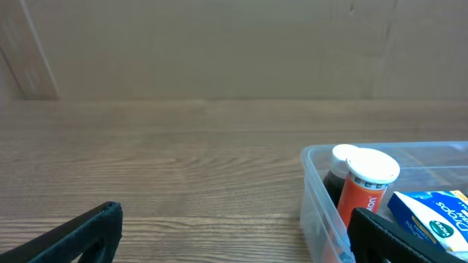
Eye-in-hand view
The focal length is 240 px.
I'd like the distance from the camera to the container at pixel (x=433, y=161). Answer in cm.
It's roughly 26.9 cm from the lens.
gripper to the container at pixel (x=433, y=161): go left or go right?
Right, as far as I can tell.
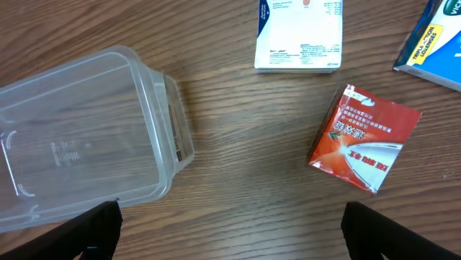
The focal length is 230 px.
I'd like the distance from the camera to the container at pixel (x=96, y=140). Answer in cm.
It's roughly 31.8 cm from the lens.
gripper to the container at pixel (x=96, y=140): go left or go right?
Left, as far as I can tell.
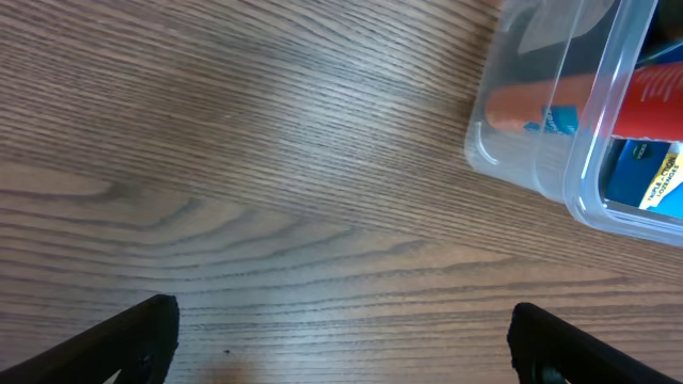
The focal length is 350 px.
I'd like the distance from the camera to the container at pixel (x=544, y=155). Answer in cm.
It's roughly 14.4 cm from the lens.
gripper to the container at pixel (x=544, y=155): go left or go right?
Right, as far as I can tell.
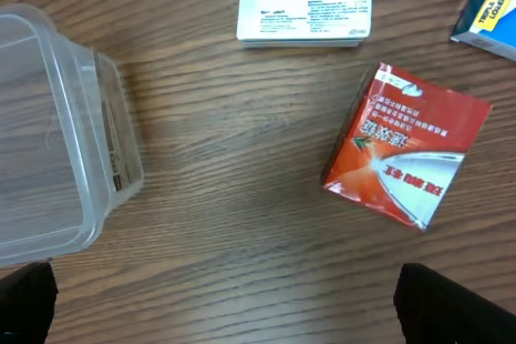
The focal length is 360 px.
I'd like the distance from the camera to the container at pixel (x=3, y=135). Answer in cm.
It's roughly 30.4 cm from the lens.
gripper to the container at pixel (x=3, y=135): go left or go right?
Left, as far as I can tell.
